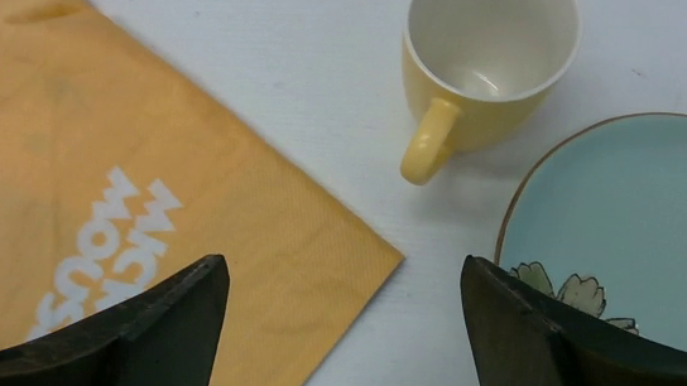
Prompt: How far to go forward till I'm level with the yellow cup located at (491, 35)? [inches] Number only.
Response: 6.1

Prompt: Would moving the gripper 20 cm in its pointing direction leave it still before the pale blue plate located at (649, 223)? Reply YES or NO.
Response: NO

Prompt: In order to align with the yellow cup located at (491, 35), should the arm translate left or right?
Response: right

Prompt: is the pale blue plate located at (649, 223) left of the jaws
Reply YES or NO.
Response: NO

